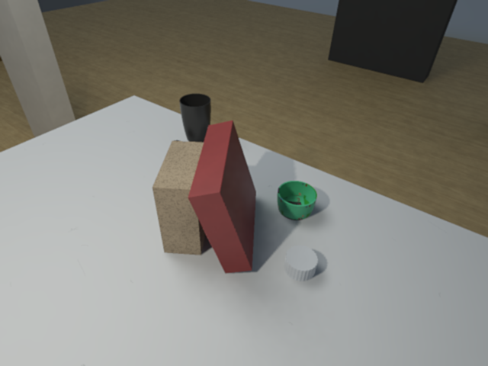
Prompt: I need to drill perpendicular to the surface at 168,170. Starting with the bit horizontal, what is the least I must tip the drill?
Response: 90 degrees

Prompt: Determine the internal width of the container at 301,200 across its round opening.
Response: 5.3 centimetres

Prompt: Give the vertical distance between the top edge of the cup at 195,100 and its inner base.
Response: 7.6 centimetres

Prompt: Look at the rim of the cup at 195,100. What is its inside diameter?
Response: 5.4 centimetres

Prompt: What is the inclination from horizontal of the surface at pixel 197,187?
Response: 17 degrees

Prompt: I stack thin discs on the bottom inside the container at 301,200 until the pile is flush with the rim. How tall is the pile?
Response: 2.6 centimetres

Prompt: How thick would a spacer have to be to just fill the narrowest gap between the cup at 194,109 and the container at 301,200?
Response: 20.3 centimetres

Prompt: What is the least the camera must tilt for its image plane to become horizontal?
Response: 51 degrees

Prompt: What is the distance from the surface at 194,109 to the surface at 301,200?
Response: 24.5 centimetres

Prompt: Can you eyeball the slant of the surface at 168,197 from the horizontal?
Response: 90 degrees

